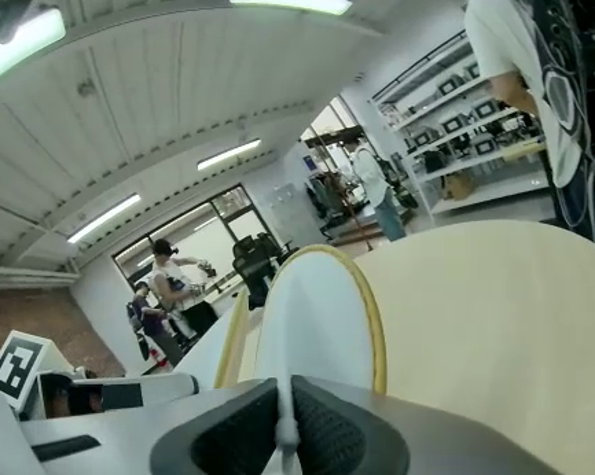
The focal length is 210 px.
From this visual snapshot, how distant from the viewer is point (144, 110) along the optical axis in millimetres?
1735

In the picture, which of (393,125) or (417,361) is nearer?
(417,361)

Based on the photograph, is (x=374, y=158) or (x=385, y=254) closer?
(x=385, y=254)

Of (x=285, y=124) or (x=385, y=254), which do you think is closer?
(x=385, y=254)

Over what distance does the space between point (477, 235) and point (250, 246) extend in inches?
81.52

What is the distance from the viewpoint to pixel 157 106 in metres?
1.812

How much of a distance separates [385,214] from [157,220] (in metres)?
4.211

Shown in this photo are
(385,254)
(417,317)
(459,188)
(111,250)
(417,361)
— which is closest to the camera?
(417,361)

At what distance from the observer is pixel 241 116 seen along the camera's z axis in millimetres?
3047

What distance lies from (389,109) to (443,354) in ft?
10.872

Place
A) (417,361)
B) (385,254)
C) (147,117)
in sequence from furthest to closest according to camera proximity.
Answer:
(147,117) > (385,254) > (417,361)

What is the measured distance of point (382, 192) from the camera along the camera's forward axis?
2.239 metres

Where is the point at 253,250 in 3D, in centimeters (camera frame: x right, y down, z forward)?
(-49.4, 14.1, 231.3)

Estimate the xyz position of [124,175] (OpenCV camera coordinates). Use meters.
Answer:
(-2.187, -0.894, 2.208)

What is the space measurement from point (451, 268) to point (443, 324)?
0.653 feet

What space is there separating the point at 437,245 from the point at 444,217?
8.615 ft

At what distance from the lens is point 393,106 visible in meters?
2.728

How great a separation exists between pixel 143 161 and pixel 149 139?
0.347 meters

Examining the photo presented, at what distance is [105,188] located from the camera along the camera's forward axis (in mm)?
2066

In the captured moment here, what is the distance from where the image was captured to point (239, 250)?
7.395 feet

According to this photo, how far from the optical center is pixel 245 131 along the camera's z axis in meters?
3.307

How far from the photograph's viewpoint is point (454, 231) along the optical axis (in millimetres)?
625

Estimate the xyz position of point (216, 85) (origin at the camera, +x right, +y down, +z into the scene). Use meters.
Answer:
(-0.887, -1.782, 2.114)
